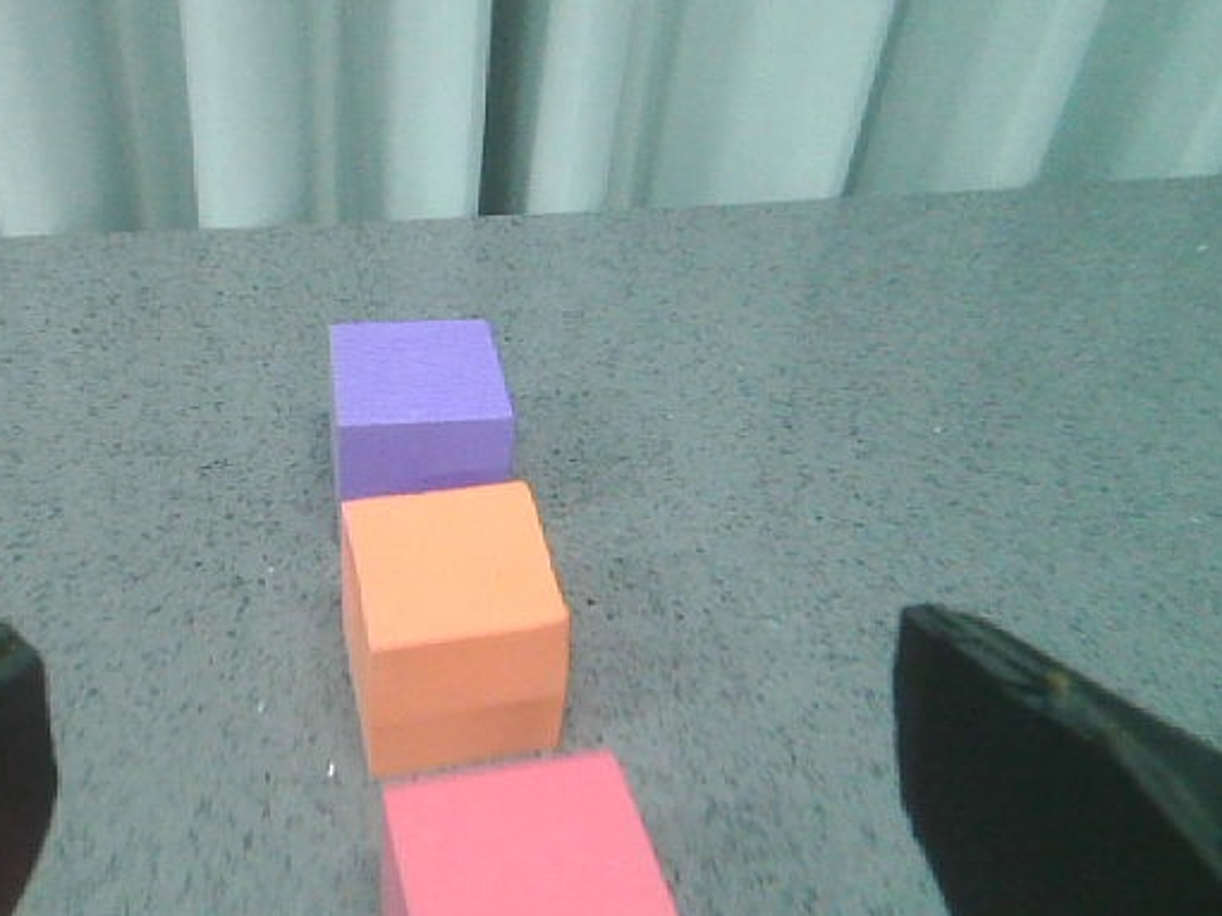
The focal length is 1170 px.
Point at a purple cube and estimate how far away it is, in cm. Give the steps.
Pixel: (422, 395)
Endpoints: (334, 411), (511, 405)
Span in the image = √((511 − 334)² + (411 − 405)²) = 177 px
True span ≈ 6.0 cm
Distance = focal length × true span ÷ span in the image = 1170 × 6.0 ÷ 177 = 39.7 cm
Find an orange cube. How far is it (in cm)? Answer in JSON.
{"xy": [457, 623], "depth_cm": 31.9}
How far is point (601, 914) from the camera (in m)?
0.258
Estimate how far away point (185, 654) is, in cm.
38.3
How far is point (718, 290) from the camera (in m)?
0.571
